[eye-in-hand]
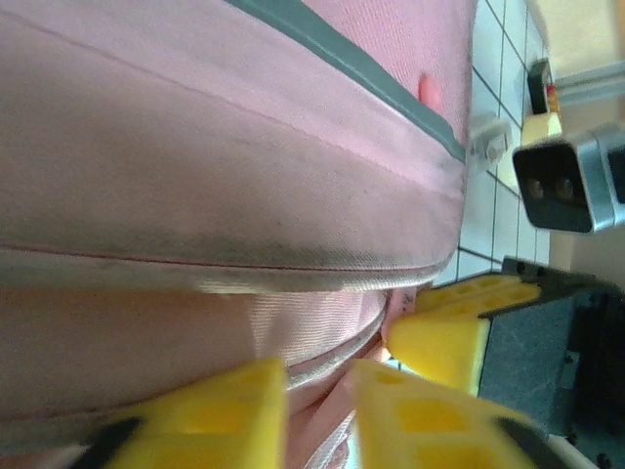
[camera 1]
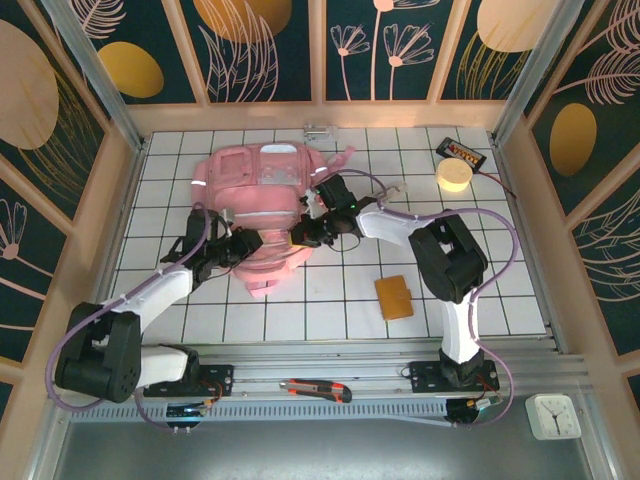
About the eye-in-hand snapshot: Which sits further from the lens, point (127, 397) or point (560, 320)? point (560, 320)
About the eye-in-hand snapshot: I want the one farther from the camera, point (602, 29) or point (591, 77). point (591, 77)
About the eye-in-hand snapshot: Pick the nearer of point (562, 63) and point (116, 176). point (116, 176)
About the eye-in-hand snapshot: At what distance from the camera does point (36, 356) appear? about 6.6 centimetres
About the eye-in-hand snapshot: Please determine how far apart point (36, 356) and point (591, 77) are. about 92.1 centimetres
